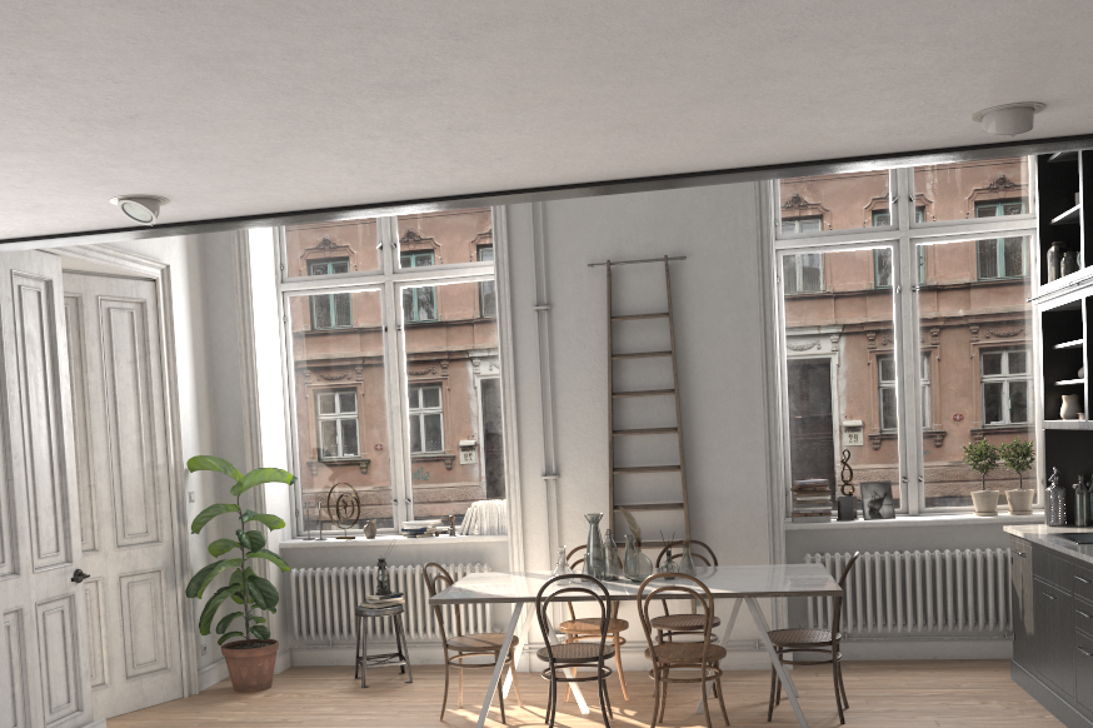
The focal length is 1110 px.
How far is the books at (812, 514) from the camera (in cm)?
764.8
